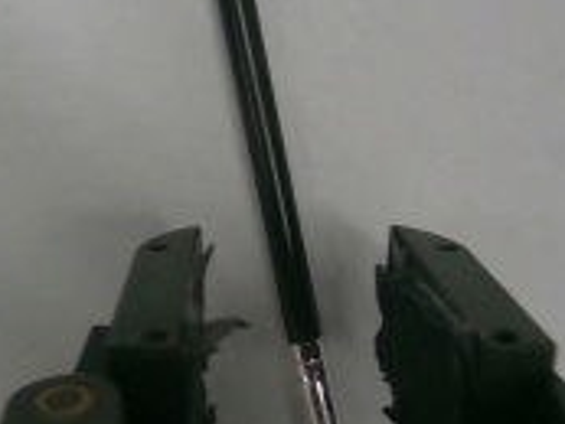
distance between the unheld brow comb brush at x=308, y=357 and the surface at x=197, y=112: 4.5 centimeters
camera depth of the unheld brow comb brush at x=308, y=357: 12.0 centimeters
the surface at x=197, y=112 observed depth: 11.8 centimeters
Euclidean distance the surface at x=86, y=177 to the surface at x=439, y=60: 6.1 centimeters
